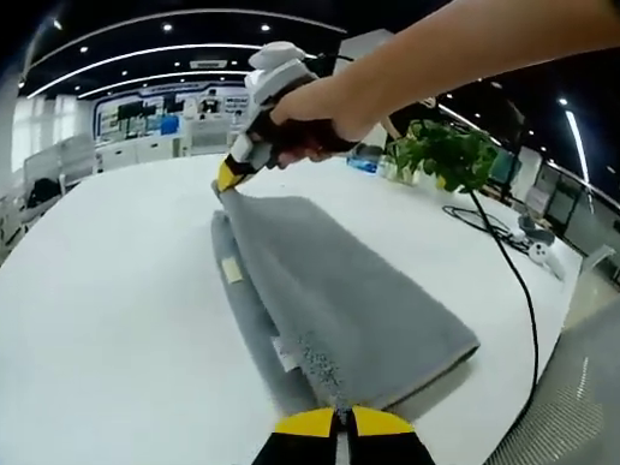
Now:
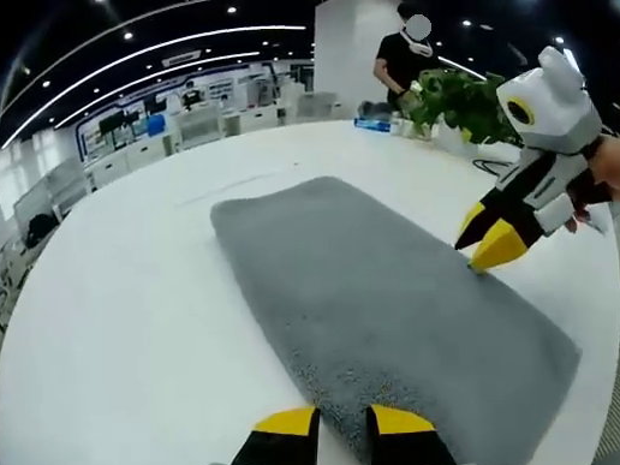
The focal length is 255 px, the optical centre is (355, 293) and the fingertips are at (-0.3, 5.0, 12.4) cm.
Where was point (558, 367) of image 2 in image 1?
[452, 352]
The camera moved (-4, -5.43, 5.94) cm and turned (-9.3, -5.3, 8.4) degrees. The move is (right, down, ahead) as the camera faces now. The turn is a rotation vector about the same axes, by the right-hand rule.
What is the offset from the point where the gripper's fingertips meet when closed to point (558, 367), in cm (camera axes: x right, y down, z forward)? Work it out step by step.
Match in image 1: (452, 352)
Lens distortion: too large to triangulate
Estimated depth ≈ 13.7 cm
Right of the camera ≈ 15.0 cm
Down from the camera ≈ 5.5 cm
Offset = (right, down, depth) - fingertips = (15.0, 5.5, 13.7) - (-0.3, 5.0, 12.4) = (15.3, 0.5, 1.3) cm
Between the fingers? no
